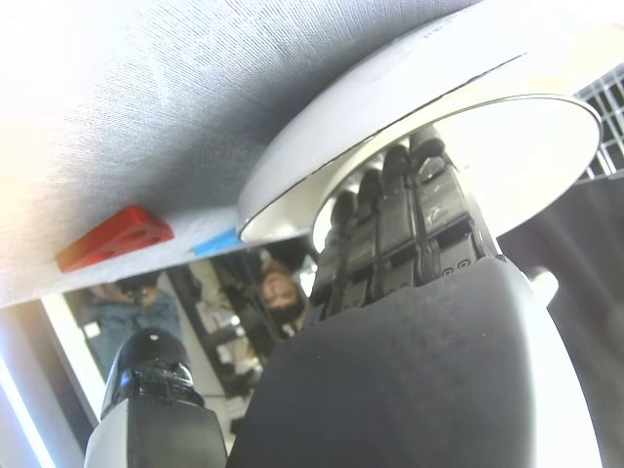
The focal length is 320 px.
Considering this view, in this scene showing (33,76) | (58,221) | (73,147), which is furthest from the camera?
(58,221)

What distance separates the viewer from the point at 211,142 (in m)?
0.10

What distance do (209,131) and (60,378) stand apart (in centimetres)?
45.2

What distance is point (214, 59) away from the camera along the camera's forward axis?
0.07m

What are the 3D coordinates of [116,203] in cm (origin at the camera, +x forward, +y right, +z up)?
(11.3, -7.7, 1.6)

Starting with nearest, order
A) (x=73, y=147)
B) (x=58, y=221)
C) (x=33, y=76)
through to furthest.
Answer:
(x=33, y=76), (x=73, y=147), (x=58, y=221)

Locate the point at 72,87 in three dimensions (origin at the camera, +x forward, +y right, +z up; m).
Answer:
(0.058, -0.048, 0.030)

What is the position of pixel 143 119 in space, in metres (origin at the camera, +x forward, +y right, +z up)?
(0.077, -0.046, 0.031)

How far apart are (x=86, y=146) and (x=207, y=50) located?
3.9 centimetres

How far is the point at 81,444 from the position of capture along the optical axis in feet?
1.20

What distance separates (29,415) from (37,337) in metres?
0.09

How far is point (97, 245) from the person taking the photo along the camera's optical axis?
12.9 cm

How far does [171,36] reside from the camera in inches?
2.27

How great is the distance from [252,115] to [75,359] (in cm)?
46.8

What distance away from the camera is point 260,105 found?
94 mm

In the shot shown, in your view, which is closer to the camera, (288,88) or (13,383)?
(288,88)

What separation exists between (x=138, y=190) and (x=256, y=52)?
0.226ft

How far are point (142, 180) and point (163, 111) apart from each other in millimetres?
38

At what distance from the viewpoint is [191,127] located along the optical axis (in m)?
0.09

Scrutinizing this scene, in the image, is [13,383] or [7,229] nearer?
[7,229]

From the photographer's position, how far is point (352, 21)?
7.6 cm

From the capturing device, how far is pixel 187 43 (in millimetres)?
61
